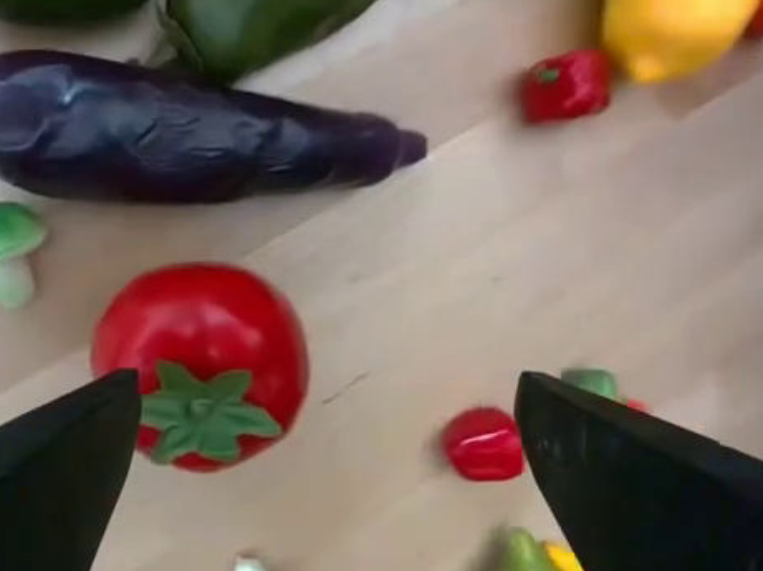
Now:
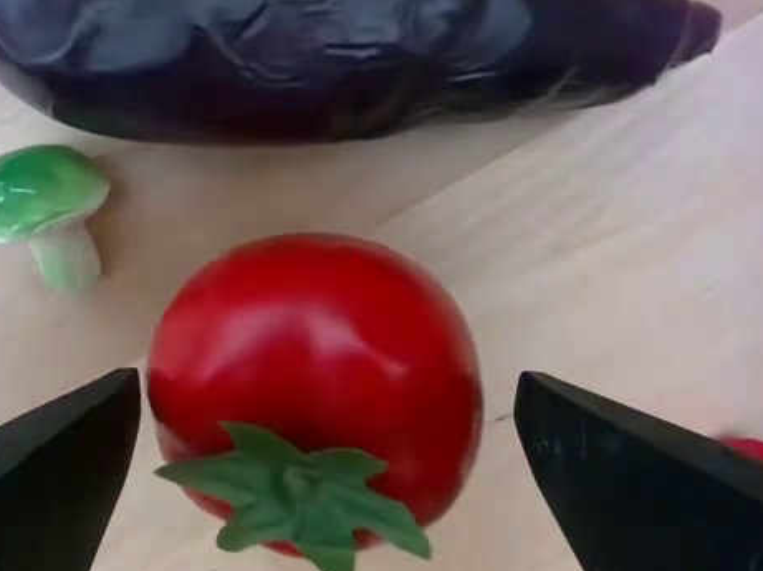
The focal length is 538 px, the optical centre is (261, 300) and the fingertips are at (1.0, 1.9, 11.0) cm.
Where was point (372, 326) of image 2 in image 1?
[243, 314]
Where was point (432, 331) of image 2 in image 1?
[279, 319]
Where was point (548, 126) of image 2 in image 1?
[336, 199]
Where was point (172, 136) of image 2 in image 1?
[93, 198]
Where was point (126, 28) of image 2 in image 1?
[70, 133]
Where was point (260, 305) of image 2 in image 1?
[168, 302]
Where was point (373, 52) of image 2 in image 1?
[217, 153]
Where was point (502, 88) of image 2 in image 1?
[297, 175]
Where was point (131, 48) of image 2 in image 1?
[72, 145]
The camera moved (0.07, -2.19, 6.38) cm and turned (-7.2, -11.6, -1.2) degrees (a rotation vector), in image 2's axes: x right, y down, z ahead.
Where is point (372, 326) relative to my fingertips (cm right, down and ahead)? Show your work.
Match in image 1: (243, 314)
Lens distortion: small
Corrected for the turn = (243, 314) rotated by (7.2, 11.6, 1.2) degrees = (354, 246)
Parallax in y = 246 - 326 = -80 px
Pixels from centre = 246 - 300 = -54 px
Depth = (focal length · move down - pixels from centre · move ahead) / parallax = (538 · (-2.19) - (-54) · 6.38) / (-80) = (-1178.22 - (-344.52)) / (-80) = -833.7 / (-80) = 10.4 cm
Right of the camera = (x - centre x) · depth / focal length = (372 - 261) · 10.4 / 538 = 2.1 cm
Down from the camera = (y - centre y) · depth / focal length = (326 - 300) · 10.4 / 538 = 0.5 cm
From the fingertips = (right, down, depth) - fingertips = (2.1, 0.5, 10.4) - (1.0, 1.9, 11.0) = (1.1, -1.4, -0.6) cm
Would closing now pinch that exact spot? maybe
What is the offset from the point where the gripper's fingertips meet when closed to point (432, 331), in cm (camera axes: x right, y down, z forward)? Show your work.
Match in image 1: (279, 319)
Lens distortion: small
Corrected for the turn = (279, 319) rotated by (7.2, 11.6, 1.2) degrees = (391, 252)
Parallax in y = 252 - 331 = -79 px
Pixels from centre = 252 - 300 = -48 px
Depth = (focal length · move down - pixels from centre · move ahead) / parallax = (538 · (-2.19) - (-48) · 6.38) / (-79) = (-1178.22 - (-306.24)) / (-79) = -871.98 / (-79) = 11.0 cm
Right of the camera = (x - centre x) · depth / focal length = (432 - 261) · 11.0 / 538 = 3.5 cm
Down from the camera = (y - centre y) · depth / focal length = (331 - 300) · 11.0 / 538 = 0.6 cm
From the fingertips = (right, down, depth) - fingertips = (3.5, 0.6, 11.0) - (1.0, 1.9, 11.0) = (2.5, -1.3, 0.0) cm
Would closing now pinch that exact spot? maybe
